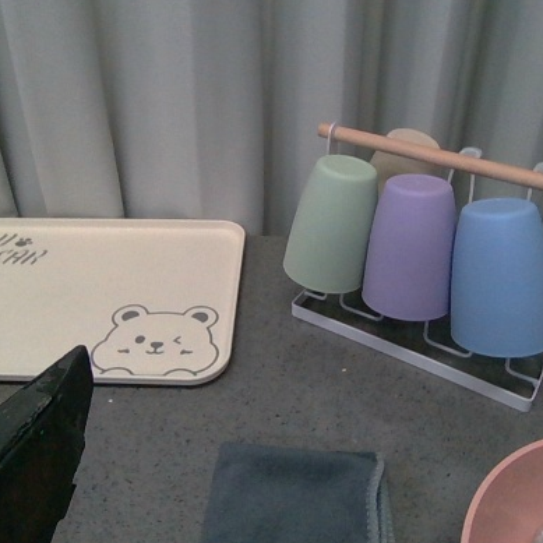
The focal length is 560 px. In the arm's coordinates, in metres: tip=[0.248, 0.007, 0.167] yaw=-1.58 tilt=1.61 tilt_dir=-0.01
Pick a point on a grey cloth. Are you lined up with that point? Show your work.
Grey cloth: at (284, 504)
Where the gripper would land if lowered vertically: below the picture
Gap right in the picture ≈ -0.001 m
Gap up in the picture ≈ 0.162 m
Picture right, in the arm's axes = (cos(yaw), sin(yaw)) = (cos(-1.58), sin(-1.58)) = (-0.009, -1.000)
Picture up, in the arm's axes = (-sin(yaw), cos(yaw)) = (1.000, -0.009)
Move = gap right × picture right + gap up × picture up = -0.001 × (-0.009, -1.000) + 0.162 × (1.000, -0.009) = (0.162, 0.000) m
New position = tip + move = (0.248, 0.007) + (0.162, 0.000) = (0.410, 0.007) m
Length of the move = √(0.162² + 0.000²) = 0.162 m
Lined up (within 0.02 m)? 0.162 ≥ 0.02, so no
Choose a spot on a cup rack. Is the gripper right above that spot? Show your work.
Cup rack: at (420, 344)
Where the gripper would land if lowered vertically: below the picture
Gap right in the picture ≈ 0.125 m
Gap up in the picture ≈ 0.318 m
Picture right, in the arm's axes = (cos(yaw), sin(yaw)) = (cos(-1.58), sin(-1.58)) = (-0.009, -1.000)
Picture up, in the arm's axes = (-sin(yaw), cos(yaw)) = (1.000, -0.009)
Move = gap right × picture right + gap up × picture up = 0.125 × (-0.009, -1.000) + 0.318 × (1.000, -0.009) = (0.317, -0.128) m
New position = tip + move = (0.248, 0.007) + (0.317, -0.128) = (0.565, -0.121) m
Length of the move = √(0.317² + (-0.128)²) = 0.342 m
Lined up (within 0.02 m)? 0.342 ≥ 0.02, so no
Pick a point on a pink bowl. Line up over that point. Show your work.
Pink bowl: at (504, 514)
Where the gripper would land if lowered vertically: below the picture
Gap right in the picture ≈ 0.115 m
Gap up in the picture ≈ 0.113 m
Picture right, in the arm's axes = (cos(yaw), sin(yaw)) = (cos(-1.58), sin(-1.58)) = (-0.009, -1.000)
Picture up, in the arm's axes = (-sin(yaw), cos(yaw)) = (1.000, -0.009)
Move = gap right × picture right + gap up × picture up = 0.115 × (-0.009, -1.000) + 0.113 × (1.000, -0.009) = (0.112, -0.116) m
New position = tip + move = (0.248, 0.007) + (0.112, -0.116) = (0.360, -0.109) m
Length of the move = √(0.112² + (-0.116)²) = 0.161 m
Lined up already (within 0.02 m)? 0.161 ≥ 0.02, so no
